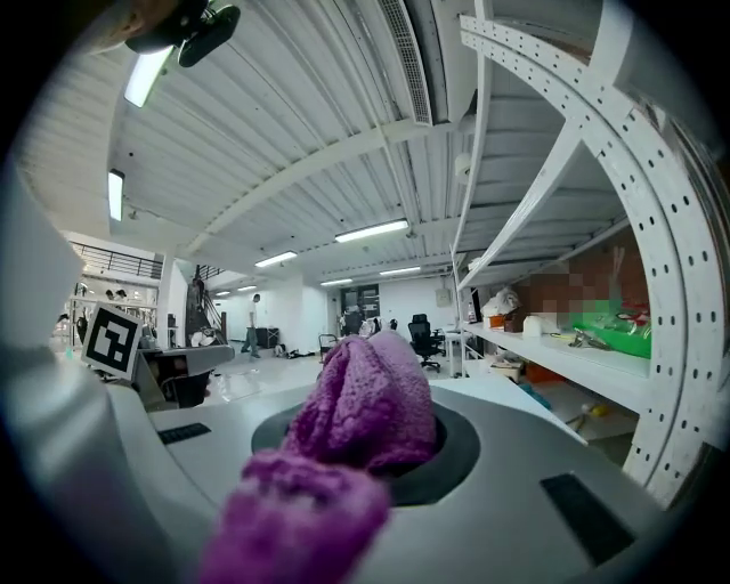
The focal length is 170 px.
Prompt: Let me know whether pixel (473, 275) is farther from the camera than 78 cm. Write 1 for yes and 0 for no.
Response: 1

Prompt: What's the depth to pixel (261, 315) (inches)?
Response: 217.5 in

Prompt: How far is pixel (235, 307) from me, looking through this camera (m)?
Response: 5.616 m

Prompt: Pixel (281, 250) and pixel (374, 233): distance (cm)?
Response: 247.9 cm

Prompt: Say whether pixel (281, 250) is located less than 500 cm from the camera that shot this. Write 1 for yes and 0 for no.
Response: 1

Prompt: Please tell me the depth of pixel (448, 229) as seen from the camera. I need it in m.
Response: 3.177 m

